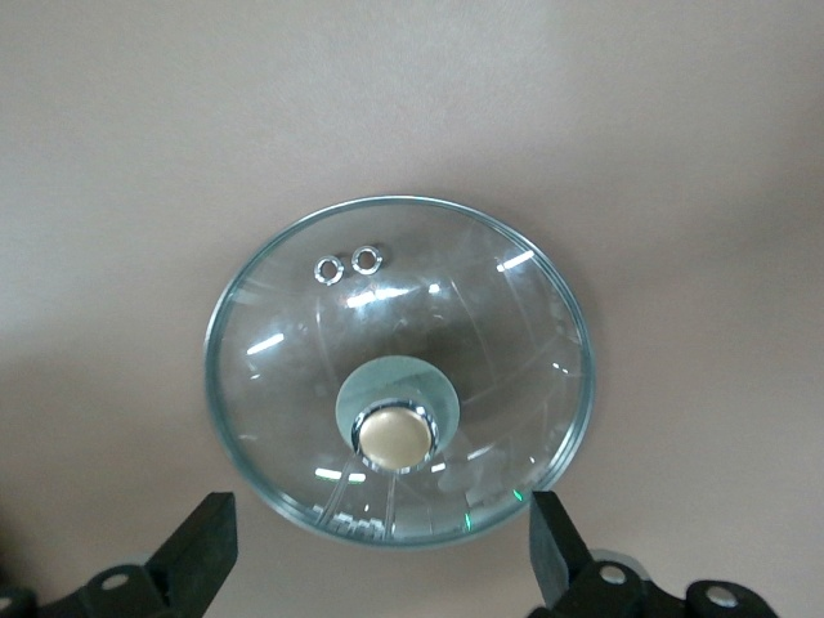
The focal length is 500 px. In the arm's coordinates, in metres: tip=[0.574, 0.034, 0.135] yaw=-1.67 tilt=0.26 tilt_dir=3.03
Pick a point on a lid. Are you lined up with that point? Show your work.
Lid: at (402, 372)
Spot straight below the gripper: (399, 337)
Offset right in the image ≈ 0.002 m
Offset up in the image ≈ -0.011 m
Image right, in the arm's axes = (cos(yaw), sin(yaw)) = (cos(-1.67), sin(-1.67)) = (-0.099, -0.995)
Image up, in the arm's axes = (-sin(yaw), cos(yaw)) = (0.995, -0.099)
Move = offset right · image right + offset up · image up = 0.002 · (-0.099, -0.995) + (-0.011) · (0.995, -0.099) = (-0.011, -0.001) m
New position = tip + move = (0.574, 0.034) + (-0.011, -0.001) = (0.563, 0.033) m
Distance to move = √((-0.011)² + (-0.001)²) = 0.011 m
Lined up (within 0.02 m)? 0.011 < 0.02, so yes
